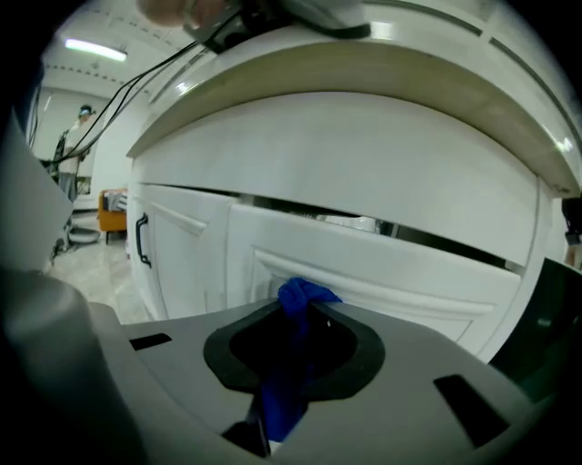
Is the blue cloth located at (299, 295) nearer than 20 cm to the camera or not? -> yes
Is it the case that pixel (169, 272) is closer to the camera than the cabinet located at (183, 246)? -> no
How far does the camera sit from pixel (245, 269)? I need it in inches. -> 4.4 in
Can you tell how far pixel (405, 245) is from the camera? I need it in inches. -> 2.7 in
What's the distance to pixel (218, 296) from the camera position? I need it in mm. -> 137 mm
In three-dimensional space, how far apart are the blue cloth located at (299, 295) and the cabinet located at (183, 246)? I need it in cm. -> 17.1 cm
